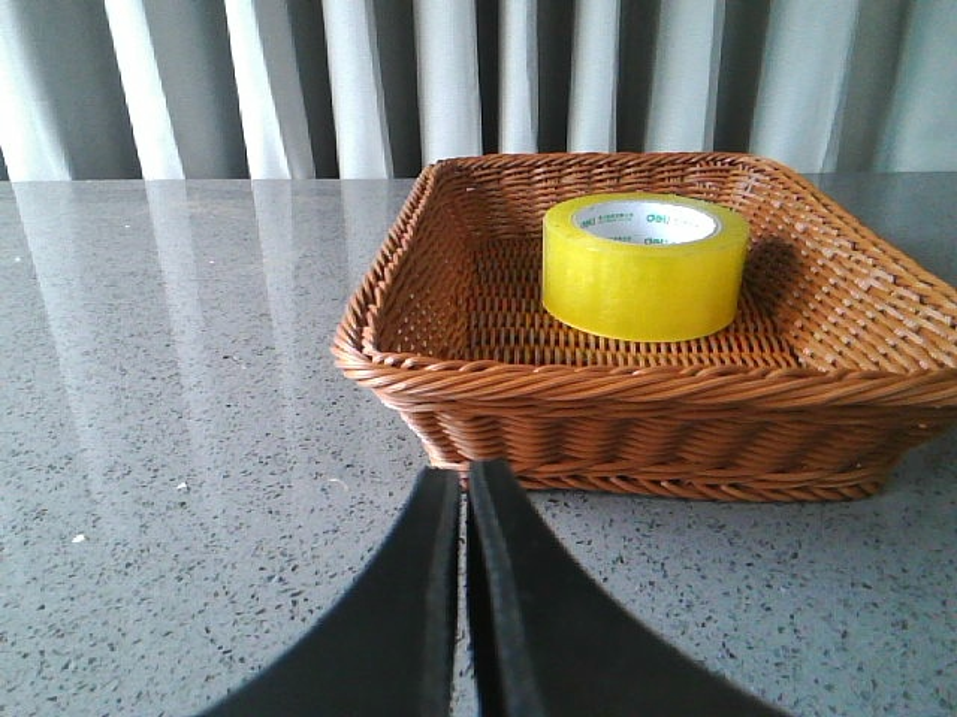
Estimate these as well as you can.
grip width for the tape - 4.3 inches.
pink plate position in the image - Pink plate not visible.
